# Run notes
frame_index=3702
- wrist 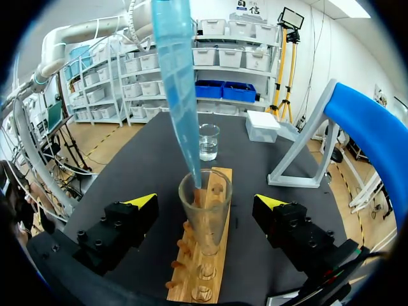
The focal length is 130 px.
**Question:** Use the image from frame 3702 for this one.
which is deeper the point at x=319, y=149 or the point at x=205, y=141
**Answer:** the point at x=319, y=149

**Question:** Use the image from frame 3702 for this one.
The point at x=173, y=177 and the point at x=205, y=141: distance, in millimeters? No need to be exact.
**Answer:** 120 millimeters

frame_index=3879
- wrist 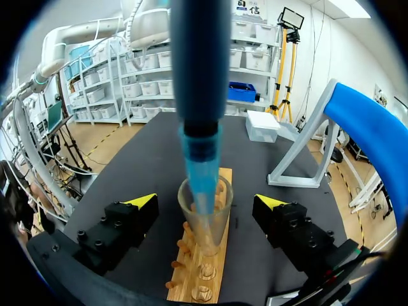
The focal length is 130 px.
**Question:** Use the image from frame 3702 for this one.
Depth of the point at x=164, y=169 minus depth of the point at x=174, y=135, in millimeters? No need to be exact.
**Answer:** -145 millimeters

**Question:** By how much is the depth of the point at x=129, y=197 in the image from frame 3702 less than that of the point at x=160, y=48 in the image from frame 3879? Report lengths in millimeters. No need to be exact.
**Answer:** 1464 millimeters

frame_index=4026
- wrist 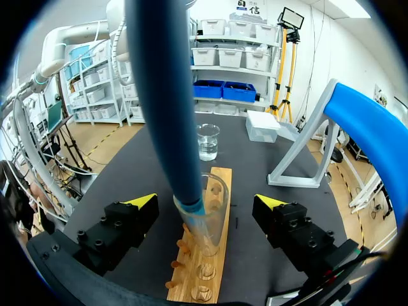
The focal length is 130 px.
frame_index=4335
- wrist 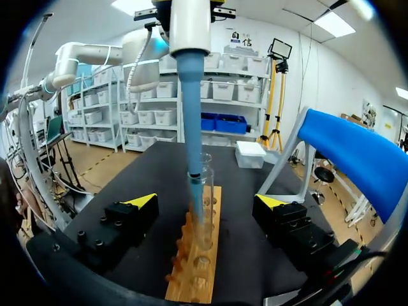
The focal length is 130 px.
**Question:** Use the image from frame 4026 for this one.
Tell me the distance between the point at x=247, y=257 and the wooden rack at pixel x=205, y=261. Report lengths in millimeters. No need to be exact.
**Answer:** 112 millimeters

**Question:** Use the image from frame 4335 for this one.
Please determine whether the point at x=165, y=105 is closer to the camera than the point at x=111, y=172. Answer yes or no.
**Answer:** no

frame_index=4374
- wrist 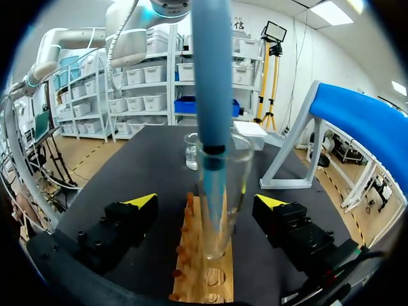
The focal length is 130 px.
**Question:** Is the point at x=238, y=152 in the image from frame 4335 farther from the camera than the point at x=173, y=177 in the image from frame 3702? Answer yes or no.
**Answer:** yes

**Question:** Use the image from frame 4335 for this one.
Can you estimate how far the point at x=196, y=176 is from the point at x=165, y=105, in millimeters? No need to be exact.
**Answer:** 2445 millimeters

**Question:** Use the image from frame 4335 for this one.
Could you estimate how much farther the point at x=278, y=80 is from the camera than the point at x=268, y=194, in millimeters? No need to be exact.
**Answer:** 1470 millimeters

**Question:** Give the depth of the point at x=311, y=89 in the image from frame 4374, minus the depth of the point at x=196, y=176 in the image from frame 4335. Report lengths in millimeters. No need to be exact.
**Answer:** 89 millimeters

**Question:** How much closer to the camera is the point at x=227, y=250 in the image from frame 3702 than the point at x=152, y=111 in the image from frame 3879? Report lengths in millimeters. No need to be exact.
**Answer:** 1766 millimeters

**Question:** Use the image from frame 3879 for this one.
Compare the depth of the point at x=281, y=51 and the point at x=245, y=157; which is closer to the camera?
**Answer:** the point at x=245, y=157

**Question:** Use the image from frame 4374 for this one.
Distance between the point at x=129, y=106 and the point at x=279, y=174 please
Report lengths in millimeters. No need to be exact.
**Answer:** 2108 millimeters

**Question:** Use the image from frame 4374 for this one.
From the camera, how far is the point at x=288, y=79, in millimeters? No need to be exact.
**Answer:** 1826 millimeters

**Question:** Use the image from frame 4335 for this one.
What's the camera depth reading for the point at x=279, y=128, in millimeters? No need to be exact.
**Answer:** 2189 millimeters

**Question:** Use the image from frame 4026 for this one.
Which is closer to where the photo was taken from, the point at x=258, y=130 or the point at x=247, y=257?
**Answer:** the point at x=247, y=257

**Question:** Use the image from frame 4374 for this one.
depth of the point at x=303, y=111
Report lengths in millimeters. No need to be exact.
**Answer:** 206 millimeters

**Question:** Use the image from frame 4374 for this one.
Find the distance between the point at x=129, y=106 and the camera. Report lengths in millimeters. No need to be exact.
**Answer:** 1750 millimeters

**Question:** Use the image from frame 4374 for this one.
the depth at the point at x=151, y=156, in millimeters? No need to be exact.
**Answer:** 406 millimeters

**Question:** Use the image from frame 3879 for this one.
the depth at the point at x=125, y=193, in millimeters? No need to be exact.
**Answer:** 270 millimeters

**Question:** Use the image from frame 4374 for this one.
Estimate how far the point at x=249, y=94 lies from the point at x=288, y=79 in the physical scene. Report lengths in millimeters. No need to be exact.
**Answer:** 813 millimeters

